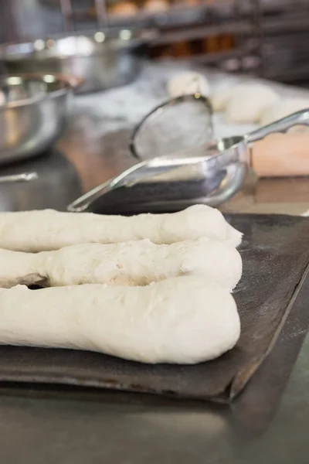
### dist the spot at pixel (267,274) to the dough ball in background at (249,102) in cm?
61.3 centimetres

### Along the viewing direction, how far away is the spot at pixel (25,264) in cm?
114.6 centimetres

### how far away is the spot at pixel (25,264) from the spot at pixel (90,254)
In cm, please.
8.8 centimetres

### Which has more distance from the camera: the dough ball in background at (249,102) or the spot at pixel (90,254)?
the dough ball in background at (249,102)

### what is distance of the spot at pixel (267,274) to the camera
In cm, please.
114.6 centimetres

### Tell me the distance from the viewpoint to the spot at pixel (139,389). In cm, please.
100.9 centimetres

